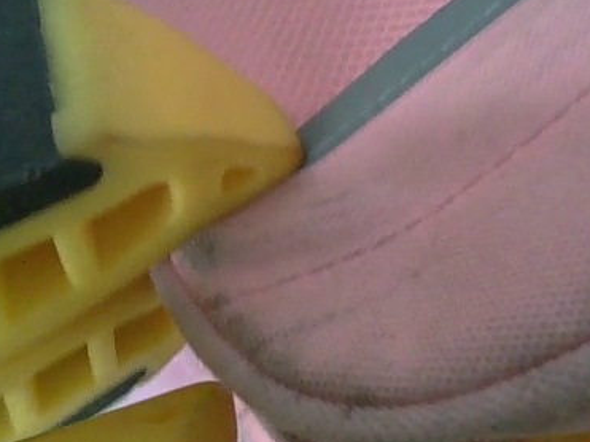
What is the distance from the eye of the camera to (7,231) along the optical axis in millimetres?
63

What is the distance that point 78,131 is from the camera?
0.065m

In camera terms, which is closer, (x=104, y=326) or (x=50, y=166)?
(x=50, y=166)

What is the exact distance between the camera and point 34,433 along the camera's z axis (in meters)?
0.087

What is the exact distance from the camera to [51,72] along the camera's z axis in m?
0.070

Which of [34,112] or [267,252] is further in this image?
[267,252]

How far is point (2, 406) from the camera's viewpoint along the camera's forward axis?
83 millimetres

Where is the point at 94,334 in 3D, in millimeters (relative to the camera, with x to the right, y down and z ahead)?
(-25, 14, 85)

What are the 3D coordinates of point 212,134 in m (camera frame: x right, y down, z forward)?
(-0.010, -0.010, 0.076)

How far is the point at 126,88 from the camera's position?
7.2 centimetres

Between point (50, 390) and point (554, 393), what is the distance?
0.206ft

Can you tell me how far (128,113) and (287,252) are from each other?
0.101ft

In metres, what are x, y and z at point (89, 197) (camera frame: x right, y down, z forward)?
(-0.021, -0.003, 0.068)

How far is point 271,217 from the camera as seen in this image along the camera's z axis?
0.091 m

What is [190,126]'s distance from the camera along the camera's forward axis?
74 millimetres

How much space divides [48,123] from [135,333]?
0.125 ft

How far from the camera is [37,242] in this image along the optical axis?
0.071 meters

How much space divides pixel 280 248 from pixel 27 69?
0.039 metres
